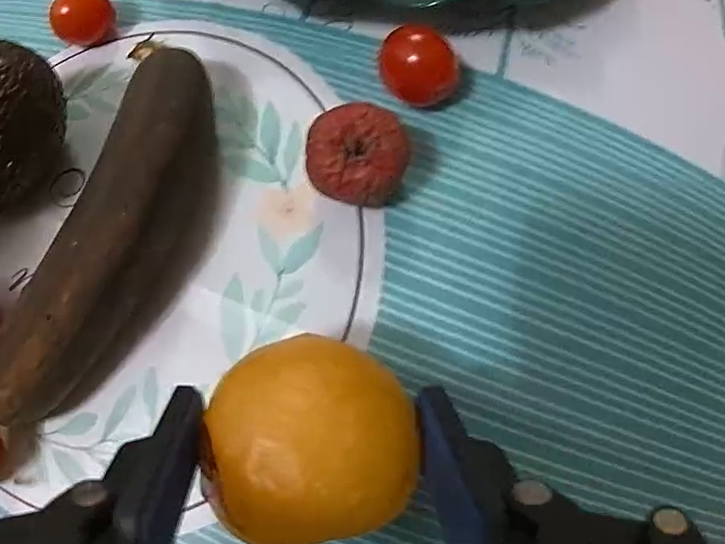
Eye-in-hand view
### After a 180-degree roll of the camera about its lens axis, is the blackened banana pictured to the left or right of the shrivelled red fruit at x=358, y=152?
right

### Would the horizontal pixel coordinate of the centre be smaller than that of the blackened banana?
no

